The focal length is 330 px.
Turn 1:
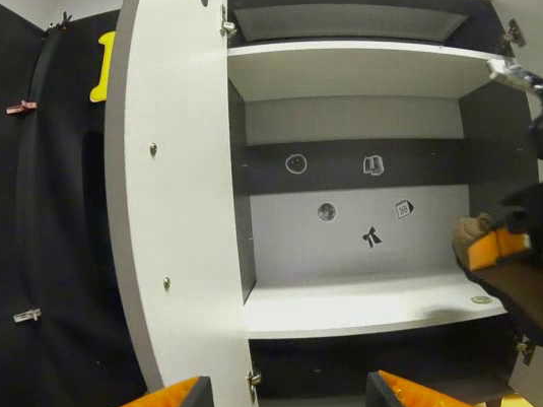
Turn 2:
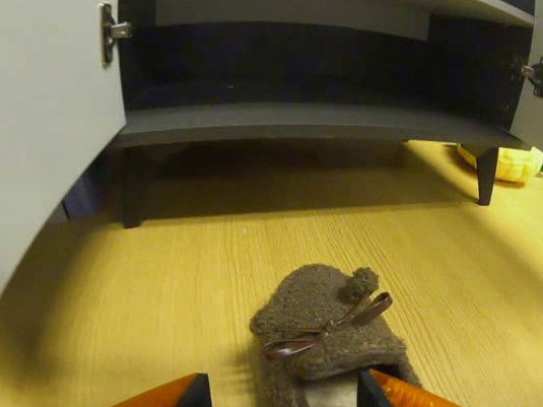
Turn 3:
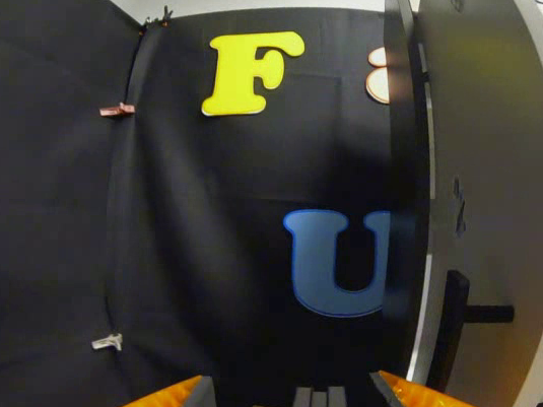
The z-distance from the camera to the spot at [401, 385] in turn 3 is 113 mm.
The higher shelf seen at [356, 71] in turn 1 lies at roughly 514 mm from the camera.
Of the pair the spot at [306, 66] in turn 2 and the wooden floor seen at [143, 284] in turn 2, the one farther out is the spot at [306, 66] in turn 2.
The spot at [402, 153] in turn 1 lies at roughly 653 mm from the camera.
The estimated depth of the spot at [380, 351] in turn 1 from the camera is 597 mm.
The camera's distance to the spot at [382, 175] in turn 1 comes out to 657 mm.
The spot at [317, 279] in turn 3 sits 842 mm from the camera.
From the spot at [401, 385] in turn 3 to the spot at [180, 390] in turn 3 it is 99 mm.
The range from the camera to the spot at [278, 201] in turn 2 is 399 mm.
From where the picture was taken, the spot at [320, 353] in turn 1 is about 621 mm away.
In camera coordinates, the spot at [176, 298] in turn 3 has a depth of 838 mm.
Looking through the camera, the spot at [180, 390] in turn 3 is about 117 mm away.
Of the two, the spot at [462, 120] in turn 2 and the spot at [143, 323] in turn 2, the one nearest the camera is the spot at [143, 323] in turn 2.
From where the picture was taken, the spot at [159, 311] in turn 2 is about 251 mm away.
